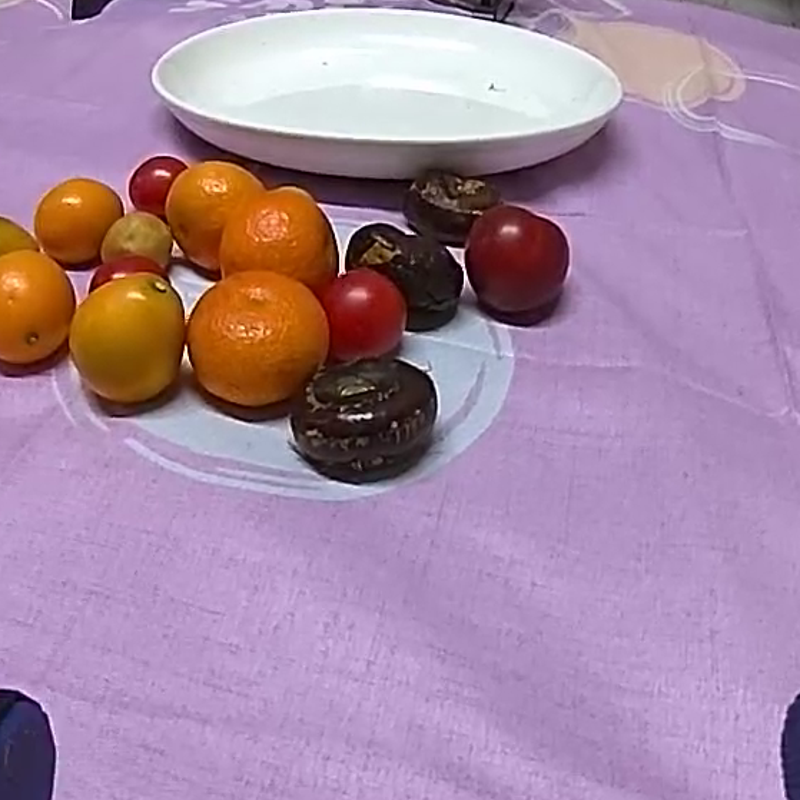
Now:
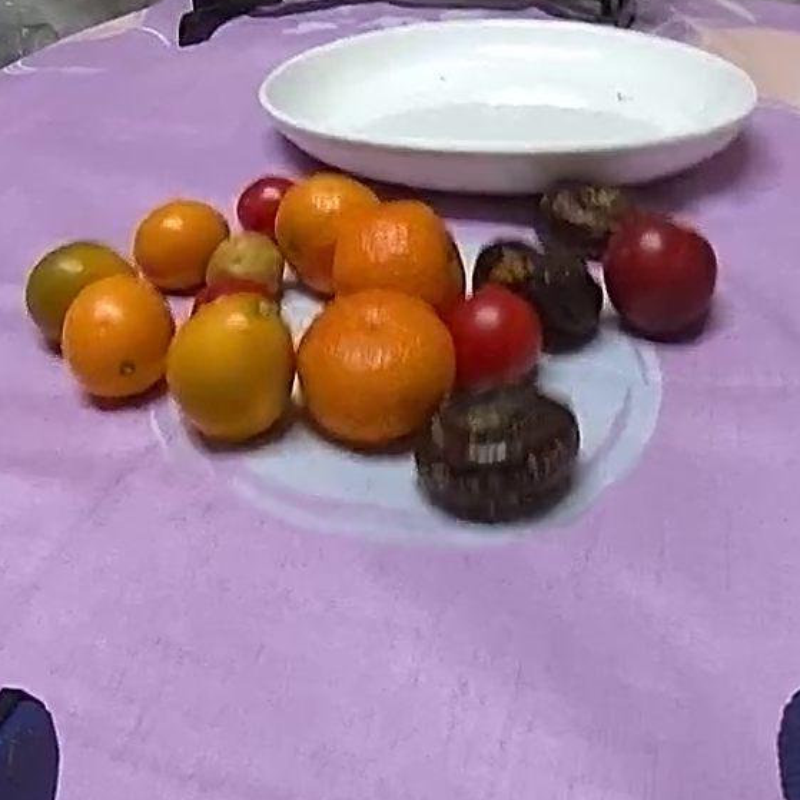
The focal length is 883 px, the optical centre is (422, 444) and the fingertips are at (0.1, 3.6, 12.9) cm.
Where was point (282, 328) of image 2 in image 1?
[175, 303]
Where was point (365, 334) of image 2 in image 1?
[249, 309]
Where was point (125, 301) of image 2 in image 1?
[30, 274]
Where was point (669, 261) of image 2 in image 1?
[525, 248]
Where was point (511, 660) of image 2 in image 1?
[374, 597]
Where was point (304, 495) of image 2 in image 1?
[191, 453]
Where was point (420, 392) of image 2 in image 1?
[296, 364]
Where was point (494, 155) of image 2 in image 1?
[370, 142]
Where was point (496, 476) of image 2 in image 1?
[362, 439]
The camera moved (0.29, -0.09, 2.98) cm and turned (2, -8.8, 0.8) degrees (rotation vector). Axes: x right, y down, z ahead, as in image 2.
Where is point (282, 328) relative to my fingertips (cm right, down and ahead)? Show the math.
In image 1: (175, 303)
Lens distortion: too large to triangulate
Depth by eye ≈ 24.0 cm
Right of the camera = (x - centre x) · depth / focal length = (282 - 422) · 24.0 / 883 = -3.8 cm
Down from the camera = (y - centre y) · depth / focal length = (328 - 444) · 24.0 / 883 = -3.2 cm
Offset = (right, down, depth) - fingertips = (-3.8, -3.2, 24.0) - (0.1, 3.6, 12.9) = (-3.9, -6.8, 11.1) cm
Would the fingertips close on that exact spot? no
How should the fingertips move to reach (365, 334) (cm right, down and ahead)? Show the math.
In image 1: (249, 309)
Lens distortion: too large to triangulate
Depth by eye ≈ 23.6 cm
Right of the camera = (x - centre x) · depth / focal length = (365 - 422) · 23.6 / 883 = -1.5 cm
Down from the camera = (y - centre y) · depth / focal length = (334 - 444) · 23.6 / 883 = -2.9 cm
Offset = (right, down, depth) - fingertips = (-1.5, -2.9, 23.6) - (0.1, 3.6, 12.9) = (-1.6, -6.5, 10.7) cm
Would the fingertips close on that exact spot? no
